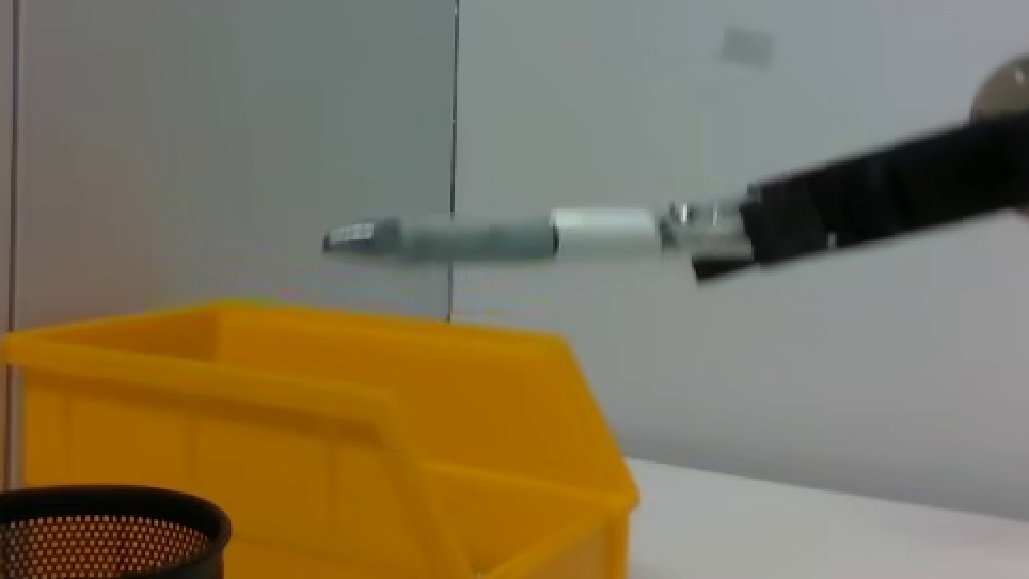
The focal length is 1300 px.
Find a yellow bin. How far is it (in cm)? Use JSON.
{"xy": [423, 483], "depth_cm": 41.7}
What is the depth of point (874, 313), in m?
0.777
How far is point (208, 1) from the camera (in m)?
0.650
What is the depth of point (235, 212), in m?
0.676
